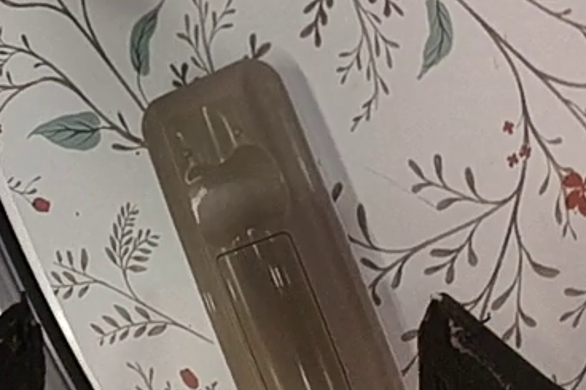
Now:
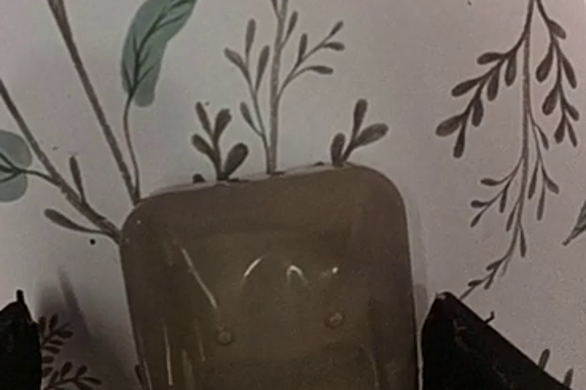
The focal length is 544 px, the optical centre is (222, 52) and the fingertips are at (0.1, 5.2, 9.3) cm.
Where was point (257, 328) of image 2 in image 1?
[204, 152]
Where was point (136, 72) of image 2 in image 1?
[138, 60]
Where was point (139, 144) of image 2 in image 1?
[148, 94]
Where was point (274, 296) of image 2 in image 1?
[209, 135]
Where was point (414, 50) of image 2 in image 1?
out of view
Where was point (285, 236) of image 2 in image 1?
[207, 102]
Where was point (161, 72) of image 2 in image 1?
[150, 55]
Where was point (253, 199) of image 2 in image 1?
[190, 91]
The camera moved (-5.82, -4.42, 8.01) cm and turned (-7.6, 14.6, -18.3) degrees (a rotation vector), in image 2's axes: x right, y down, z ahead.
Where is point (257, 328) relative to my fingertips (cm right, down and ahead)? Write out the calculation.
Same point in image 1: (204, 152)
Lens distortion: too large to triangulate
Depth by eye ≈ 7.6 cm
Right of the camera ≈ 0.5 cm
Down from the camera ≈ 4.2 cm
From the fingertips = (right, down, depth) - fingertips = (0.5, 4.2, 7.6) - (0.1, 5.2, 9.3) = (0.4, -1.0, -1.7) cm
Between the fingers? maybe
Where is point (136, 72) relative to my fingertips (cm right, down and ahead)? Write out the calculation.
Same point in image 1: (138, 60)
Lens distortion: small
Corrected for the turn = (138, 60) rotated by (7.6, -14.6, 18.3) degrees = (1, -66)
Disparity in y = -66 - 72 = -138 px
Pixels from centre = -66 - 52 = -118 px
Depth = (focal length × move down - pixels from centre × move ahead) / disparity = (544 × (-4.42) - (-118) × 8.01) / (-138) = (-2404.48 - (-945.18)) / (-138) = -1459.3 / (-138) = 10.6 cm
Right of the camera = (x - centre x) × depth / focal length = (136 - 222) × 10.6 / 544 = -1.7 cm
Down from the camera = (y - centre y) × depth / focal length = (72 - 52) × 10.6 / 544 = 0.4 cm
From the fingertips = (right, down, depth) - fingertips = (-1.7, 0.4, 10.6) - (0.1, 5.2, 9.3) = (-1.8, -4.8, 1.3) cm
Between the fingers? no
